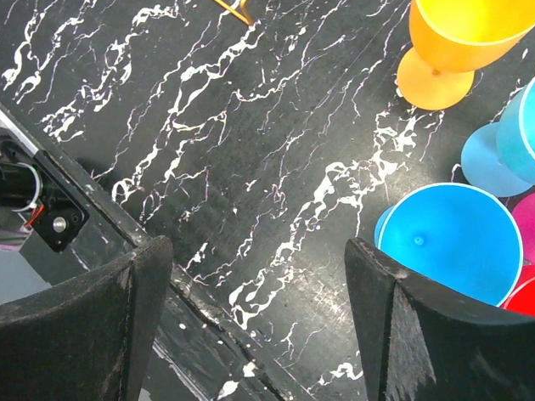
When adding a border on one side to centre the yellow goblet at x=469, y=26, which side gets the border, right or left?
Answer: right
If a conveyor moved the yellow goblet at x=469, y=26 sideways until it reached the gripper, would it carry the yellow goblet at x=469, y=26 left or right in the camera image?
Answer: left
